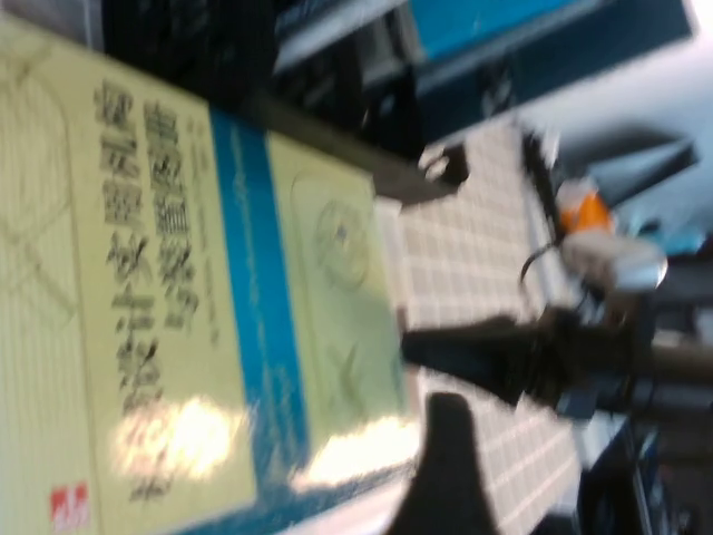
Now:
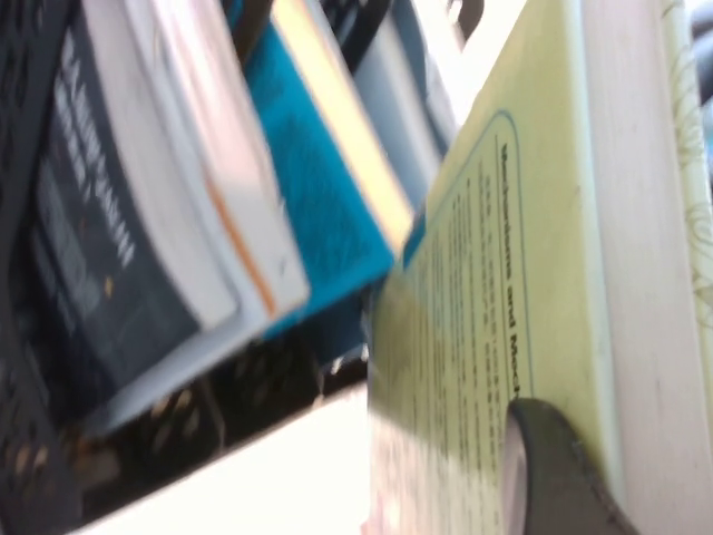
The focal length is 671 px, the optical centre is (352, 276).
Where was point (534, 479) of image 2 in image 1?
on the gripper
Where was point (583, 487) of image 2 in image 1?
on the gripper
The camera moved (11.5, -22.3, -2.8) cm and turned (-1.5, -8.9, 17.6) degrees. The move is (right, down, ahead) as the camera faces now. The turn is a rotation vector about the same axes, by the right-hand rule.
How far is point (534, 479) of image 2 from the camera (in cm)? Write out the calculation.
Match in image 1: it moves with the camera, so can't triangulate
Depth ≈ 8.2 cm
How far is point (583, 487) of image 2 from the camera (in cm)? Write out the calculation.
Match in image 1: it moves with the camera, so can't triangulate
Depth ≈ 8.1 cm
